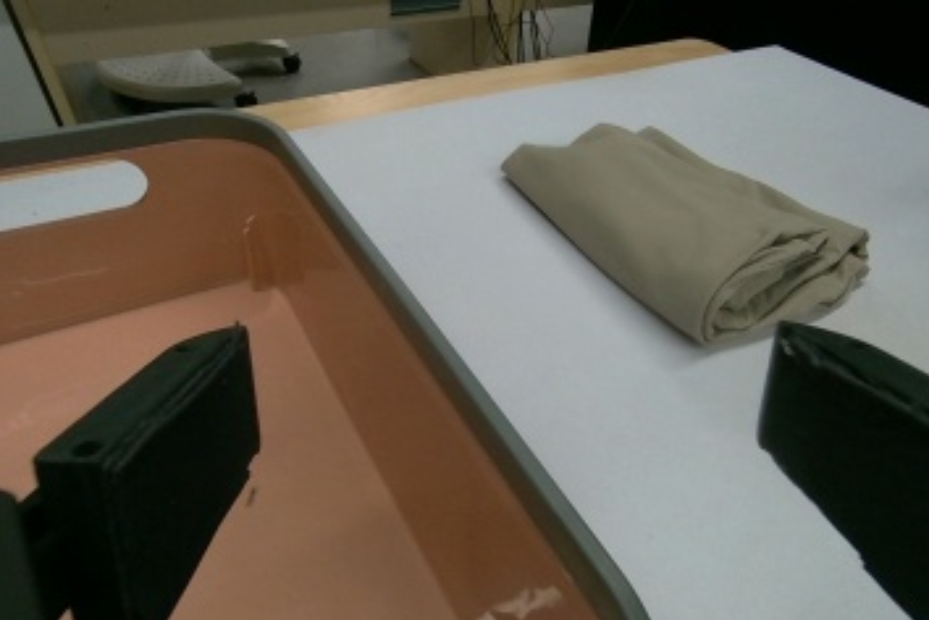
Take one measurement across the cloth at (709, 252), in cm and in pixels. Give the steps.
Physical size: about 20.8 cm
Opposite edges: (509, 156), (833, 312)
Size in the image = sqrt((833 - 509)^2 + (312 - 156)^2) = 360 px
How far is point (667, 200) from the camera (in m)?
0.310
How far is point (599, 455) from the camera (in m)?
0.234
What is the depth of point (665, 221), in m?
0.297
